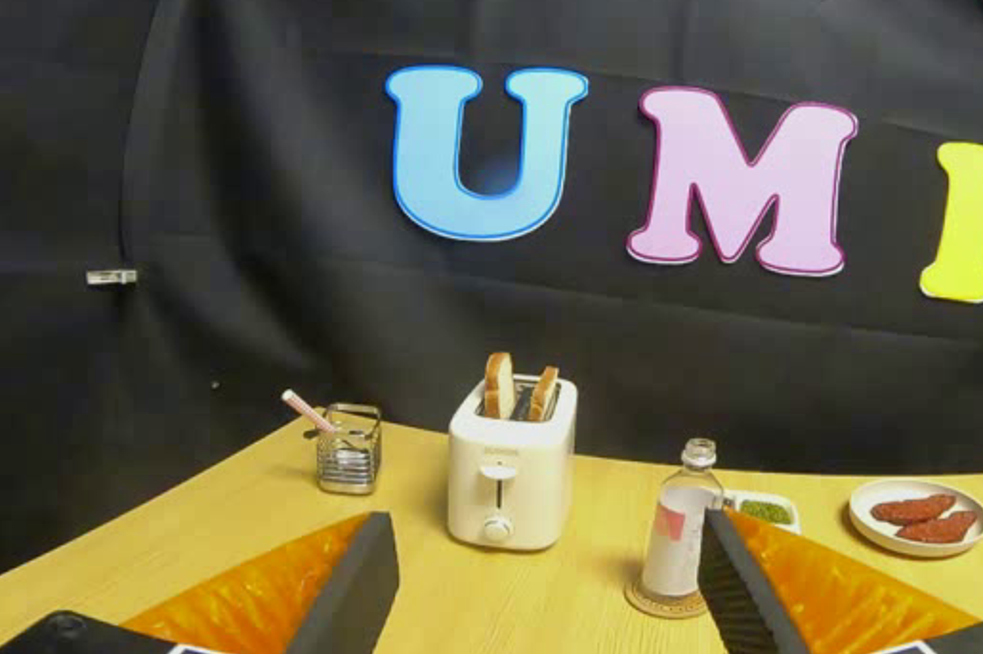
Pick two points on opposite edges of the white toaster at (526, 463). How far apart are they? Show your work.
Actual span ≈ 11.8 cm
Opposite edges: (449, 460), (570, 466)
Apparent span = √((570 − 449)² + (466 − 460)²) = 121 px
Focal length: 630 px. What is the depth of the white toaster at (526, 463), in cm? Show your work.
Distance from the camera = focal length × actual span ÷ apparent span = 630 × 11.8 ÷ 121 = 61.4 cm
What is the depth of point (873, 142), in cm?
90.6
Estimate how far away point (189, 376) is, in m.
0.945
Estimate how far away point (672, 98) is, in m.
0.907
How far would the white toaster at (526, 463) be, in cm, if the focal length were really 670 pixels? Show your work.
Distance from the camera = focal length × actual span ÷ apparent span = 670 × 11.8 ÷ 121 = 65.3 cm
